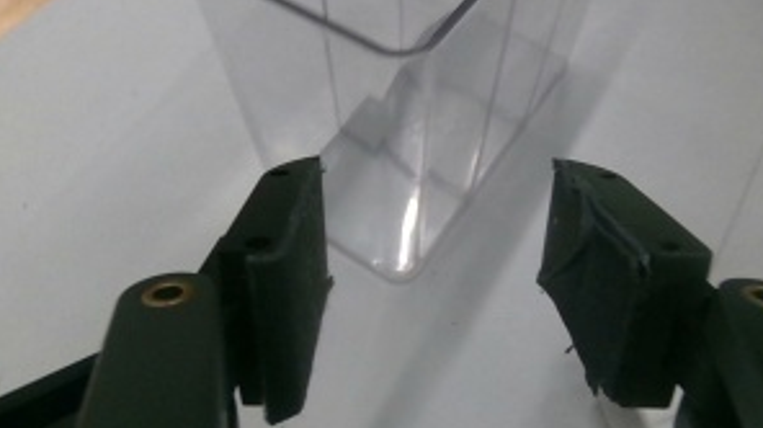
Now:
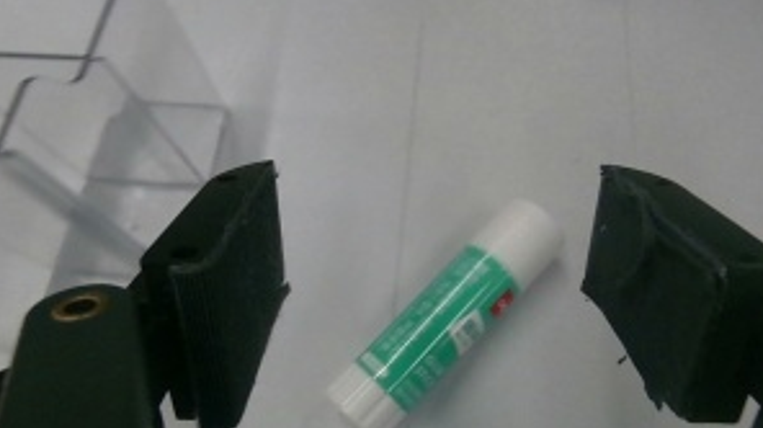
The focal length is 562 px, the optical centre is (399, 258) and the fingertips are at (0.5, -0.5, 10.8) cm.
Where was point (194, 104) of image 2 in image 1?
[536, 43]
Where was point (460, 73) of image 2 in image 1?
out of view
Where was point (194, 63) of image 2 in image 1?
[558, 2]
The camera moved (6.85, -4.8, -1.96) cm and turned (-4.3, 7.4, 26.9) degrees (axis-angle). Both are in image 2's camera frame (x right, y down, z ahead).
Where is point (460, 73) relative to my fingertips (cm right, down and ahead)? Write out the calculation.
In image 1: out of view, so can't triangulate
Estimated depth ≈ 24.7 cm
Right of the camera = (x − centre x) × depth ÷ focal length = (460 − 399) × 24.7 ÷ 562 = 2.7 cm
Down from the camera = (y − centre y) × depth ÷ focal length = (73 − 258) × 24.7 ÷ 562 = -8.1 cm
Offset = (right, down, depth) − fingertips = (2.7, -8.1, 24.7) − (0.5, -0.5, 10.8) = (2.2, -7.6, 13.9) cm
Between the fingers? no
